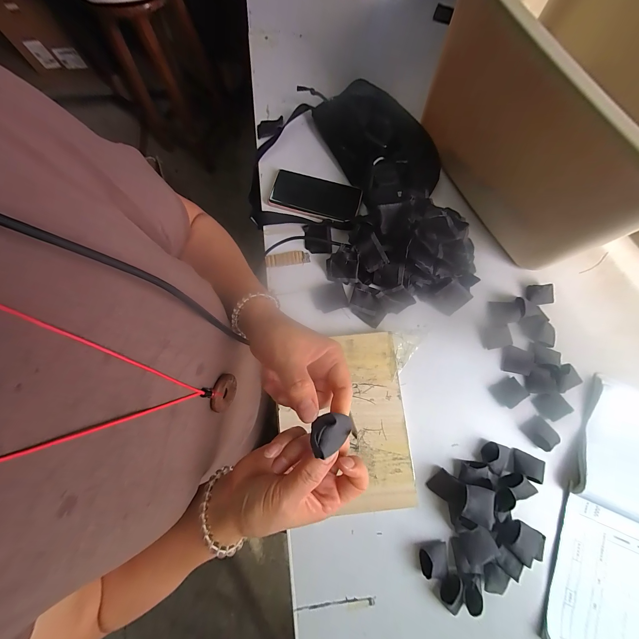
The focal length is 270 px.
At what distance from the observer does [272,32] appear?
2.094 feet

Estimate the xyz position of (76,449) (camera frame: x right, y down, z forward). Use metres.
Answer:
(-0.150, 0.080, 0.167)

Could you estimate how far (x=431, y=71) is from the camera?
0.67m

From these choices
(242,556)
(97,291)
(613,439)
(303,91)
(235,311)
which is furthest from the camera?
(242,556)

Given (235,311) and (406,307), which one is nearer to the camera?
(235,311)

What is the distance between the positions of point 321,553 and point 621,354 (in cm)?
56.8

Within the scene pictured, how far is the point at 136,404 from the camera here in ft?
0.64

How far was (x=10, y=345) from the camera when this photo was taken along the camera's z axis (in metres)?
0.14

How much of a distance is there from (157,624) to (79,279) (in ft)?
4.57

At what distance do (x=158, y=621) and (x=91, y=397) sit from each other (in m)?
1.33

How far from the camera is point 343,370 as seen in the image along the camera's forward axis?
0.24m

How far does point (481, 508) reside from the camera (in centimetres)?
35.1

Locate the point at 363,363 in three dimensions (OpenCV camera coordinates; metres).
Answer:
(0.069, 0.069, 0.421)

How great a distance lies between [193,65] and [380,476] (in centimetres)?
181.7

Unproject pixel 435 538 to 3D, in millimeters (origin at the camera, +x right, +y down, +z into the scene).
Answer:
(164, 309, 382)

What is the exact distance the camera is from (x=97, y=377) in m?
0.18

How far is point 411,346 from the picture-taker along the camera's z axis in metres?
0.42

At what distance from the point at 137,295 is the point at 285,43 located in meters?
0.76

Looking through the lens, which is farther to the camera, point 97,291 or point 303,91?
point 303,91

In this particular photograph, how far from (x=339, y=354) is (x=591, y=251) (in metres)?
0.55

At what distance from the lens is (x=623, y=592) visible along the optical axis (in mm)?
372

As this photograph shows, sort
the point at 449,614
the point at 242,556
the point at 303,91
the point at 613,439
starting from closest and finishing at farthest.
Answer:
the point at 449,614 < the point at 613,439 < the point at 303,91 < the point at 242,556

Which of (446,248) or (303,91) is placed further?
(303,91)
